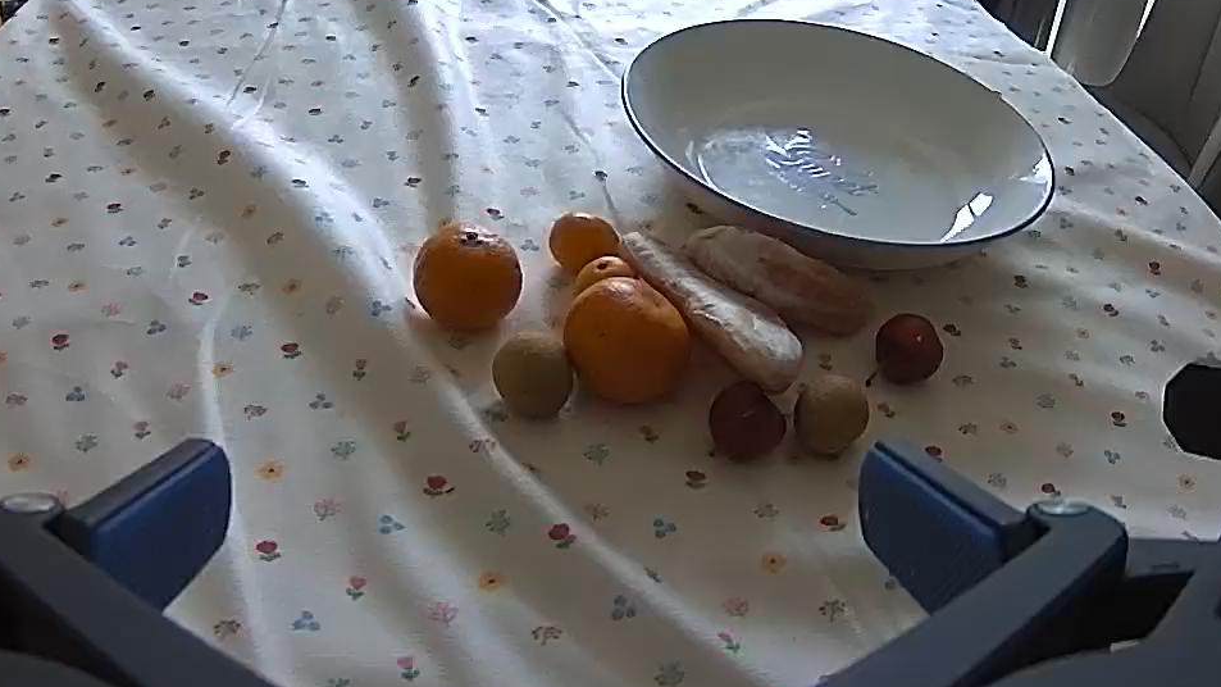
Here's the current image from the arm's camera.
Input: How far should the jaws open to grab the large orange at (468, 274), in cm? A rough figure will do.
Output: 4
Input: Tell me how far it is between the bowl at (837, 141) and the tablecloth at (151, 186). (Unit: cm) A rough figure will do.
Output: 34
